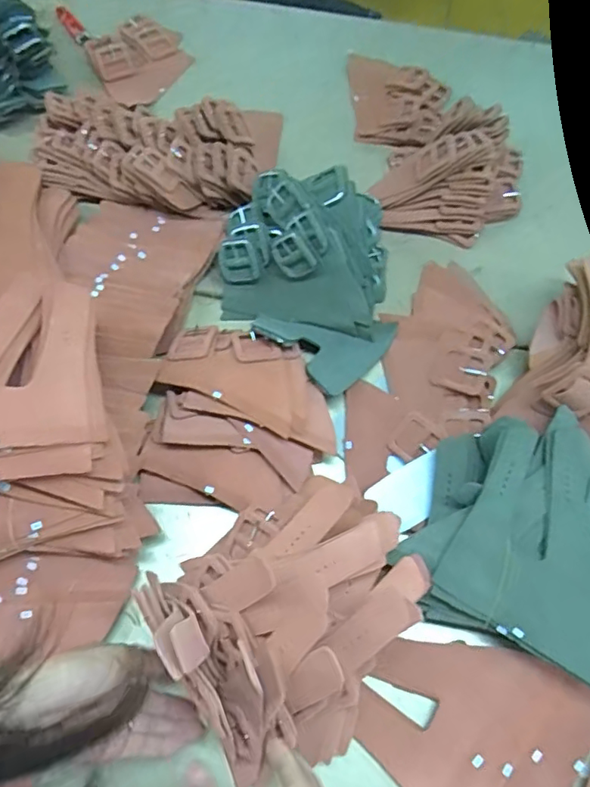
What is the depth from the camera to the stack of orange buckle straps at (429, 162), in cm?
69.1
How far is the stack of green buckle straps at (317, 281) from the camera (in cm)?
58.8
